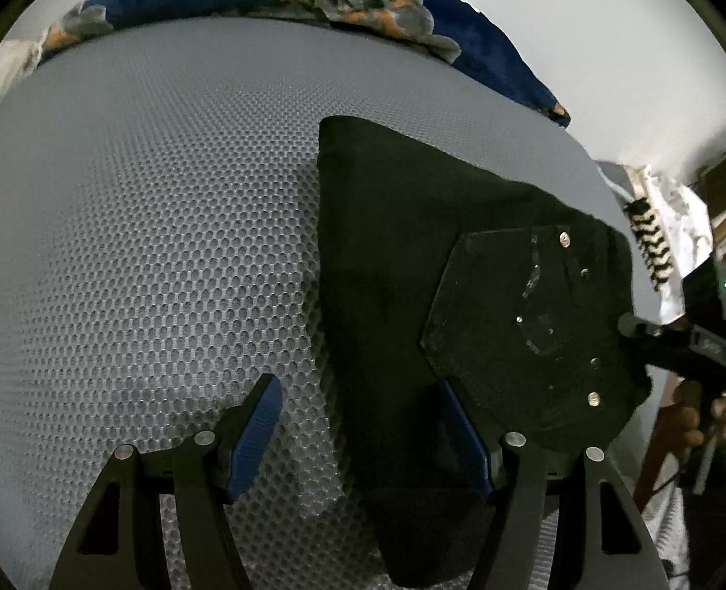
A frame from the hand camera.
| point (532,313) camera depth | 141 millimetres |
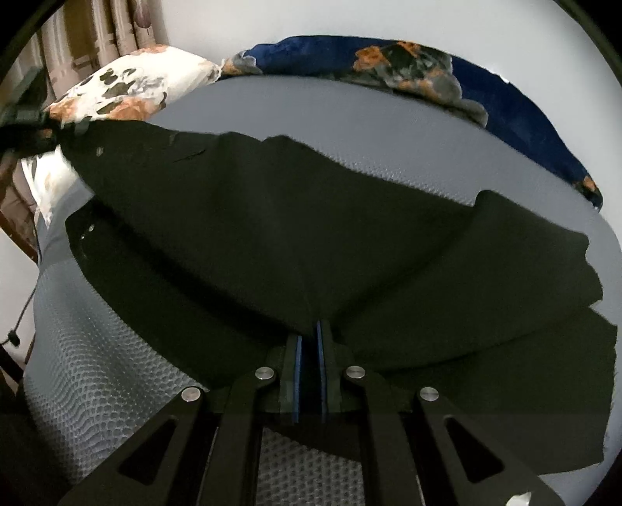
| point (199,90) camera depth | 442 millimetres |
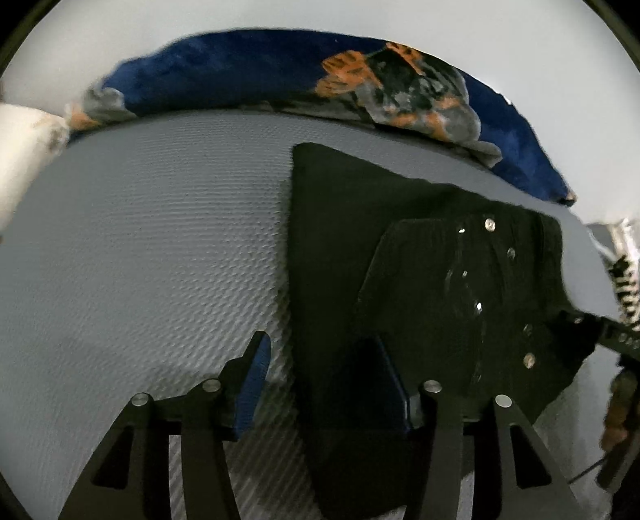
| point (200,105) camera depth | 256 millimetres |
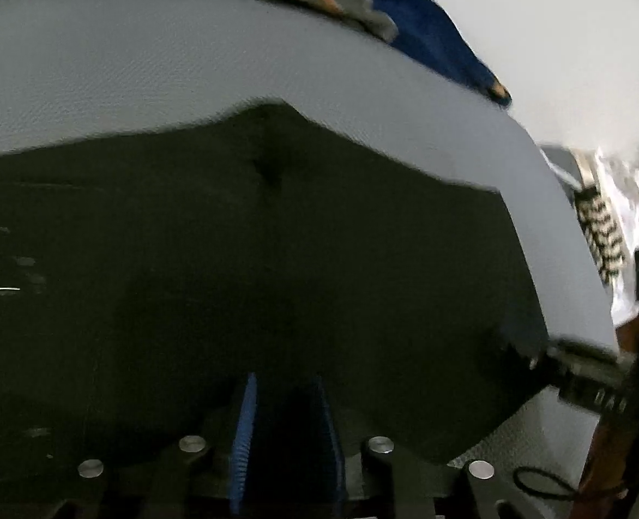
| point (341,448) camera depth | 82 millimetres |
